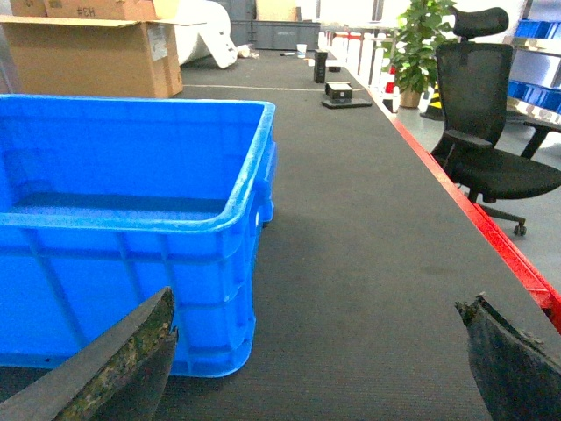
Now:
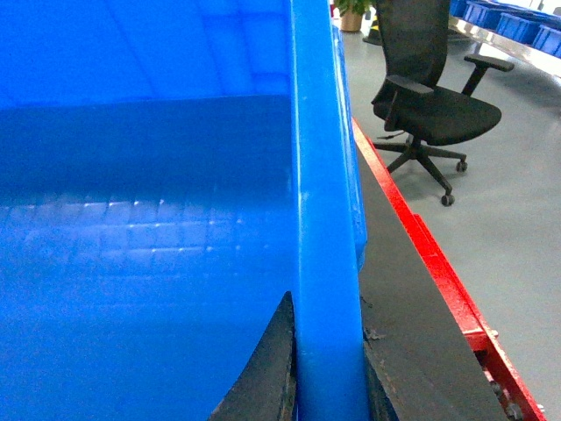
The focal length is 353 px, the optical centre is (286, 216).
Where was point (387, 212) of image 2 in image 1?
[447, 201]
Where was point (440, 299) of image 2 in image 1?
[501, 263]
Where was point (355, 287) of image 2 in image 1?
moved
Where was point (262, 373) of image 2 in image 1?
on the gripper
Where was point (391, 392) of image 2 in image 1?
on the gripper
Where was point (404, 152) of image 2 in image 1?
hidden
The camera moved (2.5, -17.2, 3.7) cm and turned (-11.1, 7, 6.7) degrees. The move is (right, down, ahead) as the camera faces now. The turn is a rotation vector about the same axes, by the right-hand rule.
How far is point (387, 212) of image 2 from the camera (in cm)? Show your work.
Match in image 1: (447, 201)
Lens distortion: small
Without the rotation = (447, 201) rotated by (11.1, -7, -6.7) degrees = (395, 117)
Shift in y = 117 − 212 = -95 px
Pixels from centre = 117 − 216 = -99 px
Depth = (focal length × move down − pixels from centre × move ahead) ÷ shift = (353 × (-17.2) − (-99) × 3.7) ÷ (-95) = (-6071.6 − (-366.3)) ÷ (-95) = -5705.3 ÷ (-95) = 60.1 cm
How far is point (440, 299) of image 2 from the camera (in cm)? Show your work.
Match in image 1: (501, 263)
Lens distortion: small
Without the rotation = (501, 263) rotated by (11.1, -7, -6.7) degrees = (445, 172)
Shift in y = 172 − 299 = -127 px
Pixels from centre = 172 − 216 = -44 px
Depth = (focal length × move down − pixels from centre × move ahead) ÷ shift = (353 × (-17.2) − (-44) × 3.7) ÷ (-127) = (-6071.6 − (-162.8)) ÷ (-127) = -5908.8 ÷ (-127) = 46.5 cm
